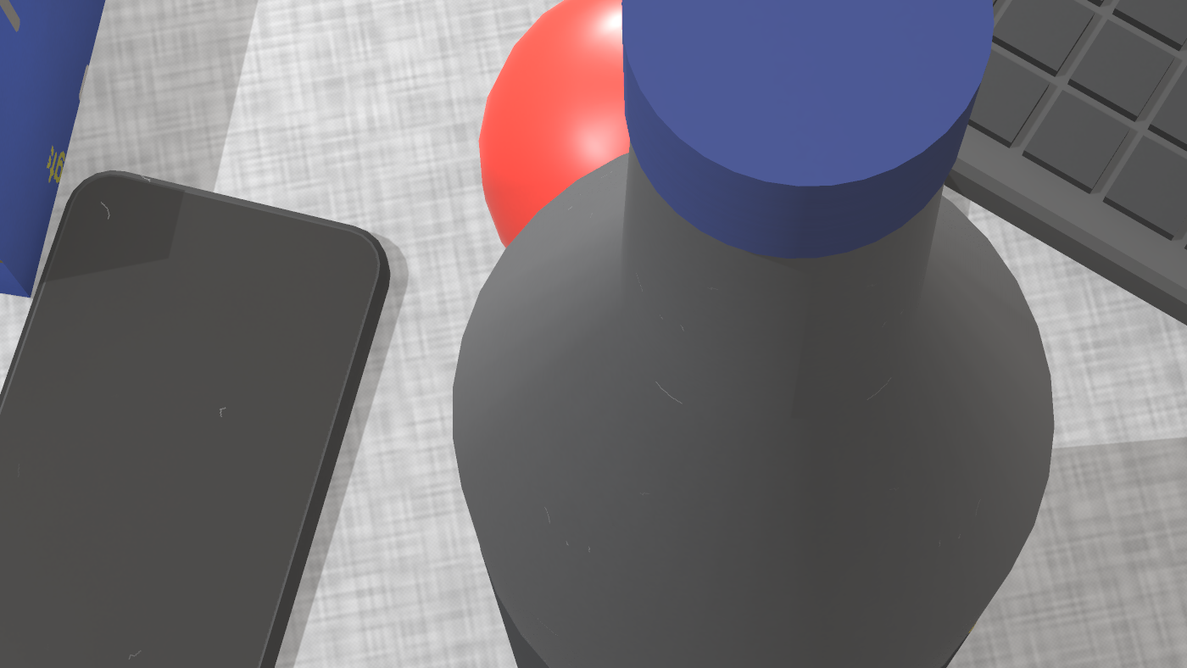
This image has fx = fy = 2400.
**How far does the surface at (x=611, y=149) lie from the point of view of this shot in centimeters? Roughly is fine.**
roughly 44cm

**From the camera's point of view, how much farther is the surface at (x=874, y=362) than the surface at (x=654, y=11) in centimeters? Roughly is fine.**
roughly 5cm

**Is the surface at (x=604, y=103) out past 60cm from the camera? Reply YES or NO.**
NO

